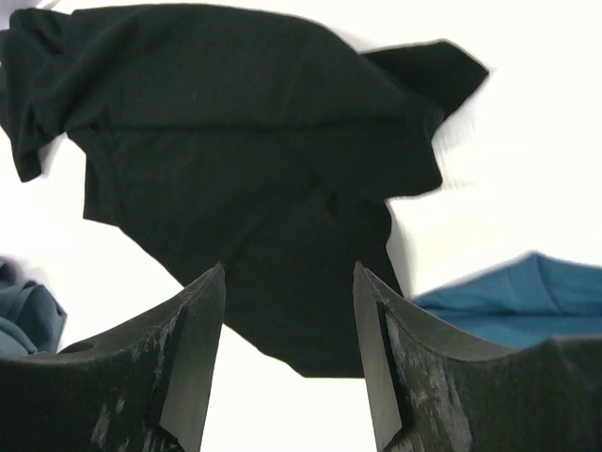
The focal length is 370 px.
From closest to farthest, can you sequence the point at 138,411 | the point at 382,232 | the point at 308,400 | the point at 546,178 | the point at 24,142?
1. the point at 138,411
2. the point at 546,178
3. the point at 382,232
4. the point at 308,400
5. the point at 24,142

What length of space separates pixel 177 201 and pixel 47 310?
13.02 inches

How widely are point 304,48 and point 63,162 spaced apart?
405 millimetres

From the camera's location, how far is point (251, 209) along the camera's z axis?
1.178 ft

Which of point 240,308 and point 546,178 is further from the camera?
point 240,308

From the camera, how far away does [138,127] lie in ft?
1.370

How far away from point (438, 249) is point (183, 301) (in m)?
0.237

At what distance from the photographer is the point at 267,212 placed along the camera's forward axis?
1.154 ft

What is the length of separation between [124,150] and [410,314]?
1.411ft

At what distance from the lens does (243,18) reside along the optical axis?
33.1 cm

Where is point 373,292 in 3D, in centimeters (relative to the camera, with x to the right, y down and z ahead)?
(2.1, 2.0, 11.3)

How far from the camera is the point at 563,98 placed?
24.8cm

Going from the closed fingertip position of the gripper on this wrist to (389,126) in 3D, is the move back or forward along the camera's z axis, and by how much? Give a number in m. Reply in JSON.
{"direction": "forward", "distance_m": 0.095}

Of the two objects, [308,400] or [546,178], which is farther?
[308,400]

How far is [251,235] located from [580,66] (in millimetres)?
289

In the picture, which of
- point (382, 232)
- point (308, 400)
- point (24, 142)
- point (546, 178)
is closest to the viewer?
point (546, 178)

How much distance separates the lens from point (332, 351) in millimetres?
342

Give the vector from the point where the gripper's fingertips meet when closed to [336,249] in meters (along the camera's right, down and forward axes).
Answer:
(0.035, -0.001, 0.180)

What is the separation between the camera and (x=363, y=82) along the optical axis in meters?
0.241

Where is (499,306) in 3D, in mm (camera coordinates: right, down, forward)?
(145, 58, 271)

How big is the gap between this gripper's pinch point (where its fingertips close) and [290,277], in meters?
0.208

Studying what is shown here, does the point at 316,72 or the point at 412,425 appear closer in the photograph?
the point at 412,425

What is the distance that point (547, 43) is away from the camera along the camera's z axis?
0.250m

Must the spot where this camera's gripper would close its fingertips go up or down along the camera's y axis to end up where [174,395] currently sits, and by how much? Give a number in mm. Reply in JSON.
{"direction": "down", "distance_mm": 21}

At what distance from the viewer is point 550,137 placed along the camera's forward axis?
254 mm

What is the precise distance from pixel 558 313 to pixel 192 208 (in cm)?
33.4

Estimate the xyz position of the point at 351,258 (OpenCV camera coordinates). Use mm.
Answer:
(42, 27, 324)
